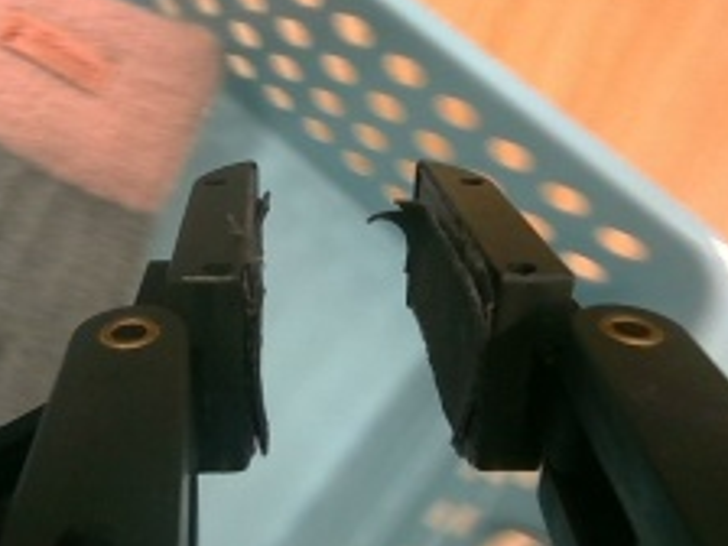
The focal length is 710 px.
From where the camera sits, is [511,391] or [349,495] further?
[349,495]

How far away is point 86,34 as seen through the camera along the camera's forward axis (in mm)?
198

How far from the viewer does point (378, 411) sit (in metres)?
0.208

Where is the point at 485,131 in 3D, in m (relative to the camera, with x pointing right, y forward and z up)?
(0.026, 0.155, 0.031)

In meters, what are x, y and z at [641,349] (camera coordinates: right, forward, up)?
(0.028, 0.076, -0.008)

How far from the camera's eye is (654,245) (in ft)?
0.481

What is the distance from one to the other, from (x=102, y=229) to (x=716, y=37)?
23.2cm

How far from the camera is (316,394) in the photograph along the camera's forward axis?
0.206 m

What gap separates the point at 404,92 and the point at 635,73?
0.439 ft

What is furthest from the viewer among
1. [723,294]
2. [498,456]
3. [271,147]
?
[271,147]

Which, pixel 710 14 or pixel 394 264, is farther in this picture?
pixel 710 14

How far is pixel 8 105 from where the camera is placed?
7.67 inches

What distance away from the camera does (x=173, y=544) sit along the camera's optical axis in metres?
0.051

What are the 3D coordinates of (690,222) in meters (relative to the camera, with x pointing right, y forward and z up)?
(0.062, 0.142, 0.010)

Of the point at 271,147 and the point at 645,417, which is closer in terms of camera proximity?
the point at 645,417

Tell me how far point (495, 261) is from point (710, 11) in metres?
0.243

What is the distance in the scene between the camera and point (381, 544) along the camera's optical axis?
0.195 metres

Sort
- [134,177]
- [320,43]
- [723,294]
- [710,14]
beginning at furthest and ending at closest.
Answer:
1. [710,14]
2. [134,177]
3. [320,43]
4. [723,294]

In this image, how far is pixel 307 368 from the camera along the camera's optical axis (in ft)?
0.682

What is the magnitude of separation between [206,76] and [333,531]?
131mm

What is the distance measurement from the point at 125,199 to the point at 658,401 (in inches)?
6.31

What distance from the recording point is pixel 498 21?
0.255 metres

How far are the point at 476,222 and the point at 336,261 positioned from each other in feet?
0.413
